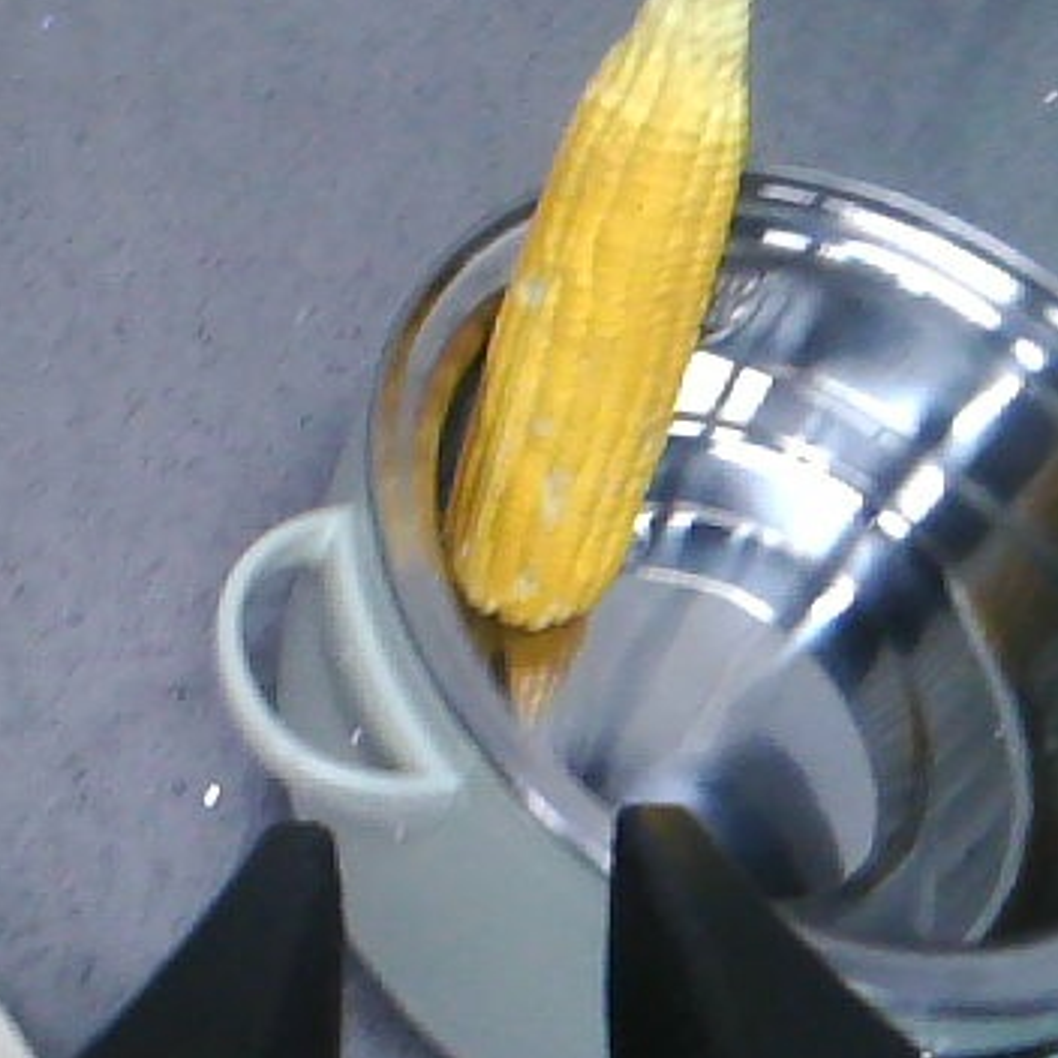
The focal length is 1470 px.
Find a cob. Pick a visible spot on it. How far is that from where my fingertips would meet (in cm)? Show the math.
Where the fingertips would meet: pixel (468, 926), depth ≈ 12.0 cm
Cob: pixel (602, 311), depth ≈ 34.3 cm
Ahead = object depth - fingertip depth = 34.3 - 12.0 = 22.3 cm
Right of the fingertips ≈ 3.2 cm
Down from the fingertips ≈ -8.8 cm
Distance = sqrt(ahead^2 + right^2 + down^2) = sqrt(22.3^2 + 3.2^2 + (-8.8)^2) = 24.2 cm
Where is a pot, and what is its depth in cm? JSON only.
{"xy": [948, 632], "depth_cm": 44.3}
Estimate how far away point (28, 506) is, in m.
0.457
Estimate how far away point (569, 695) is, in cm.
42.1
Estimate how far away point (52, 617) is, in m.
0.437
